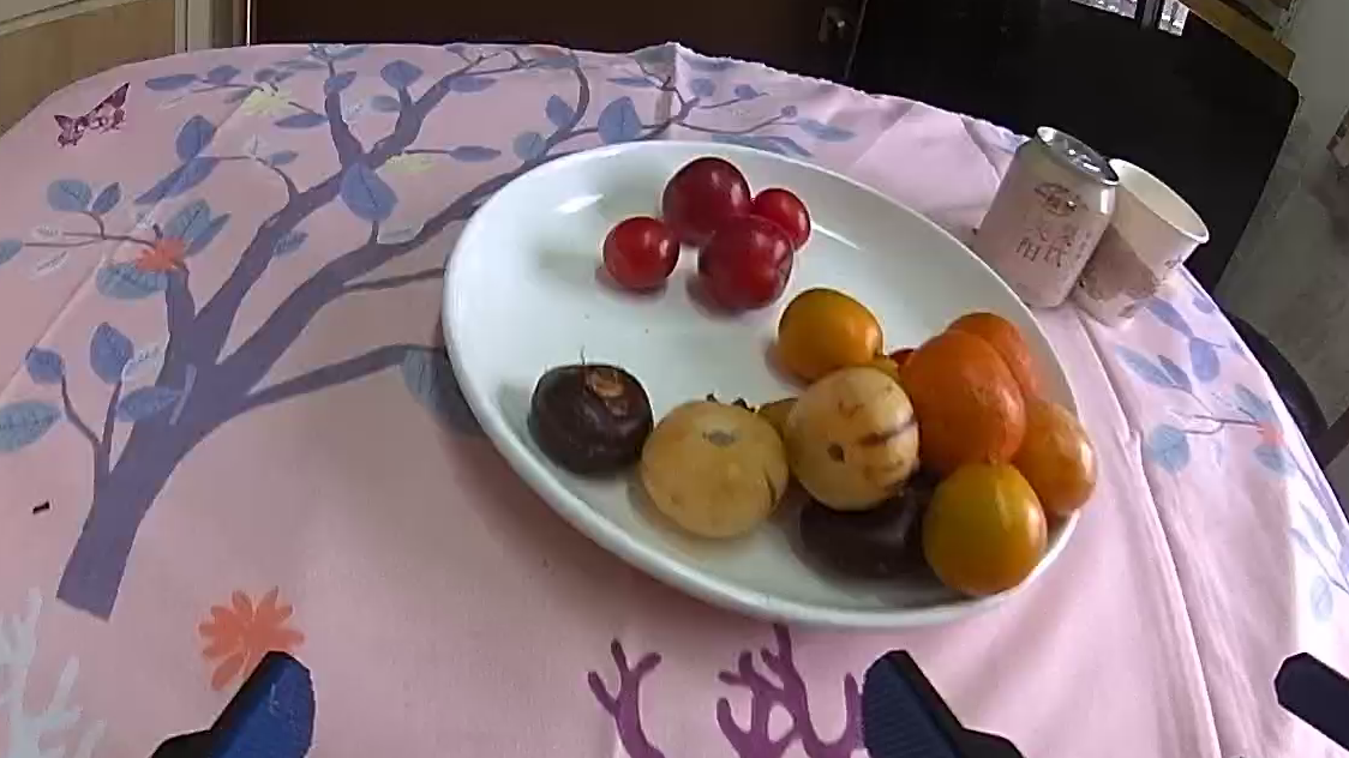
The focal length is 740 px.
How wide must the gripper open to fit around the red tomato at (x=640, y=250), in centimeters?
~3.1 centimeters
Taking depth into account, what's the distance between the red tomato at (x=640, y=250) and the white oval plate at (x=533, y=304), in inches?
~1.9 inches
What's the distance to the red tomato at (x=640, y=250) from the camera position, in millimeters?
~286 millimeters
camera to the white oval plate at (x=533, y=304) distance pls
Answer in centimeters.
~27.7 centimeters
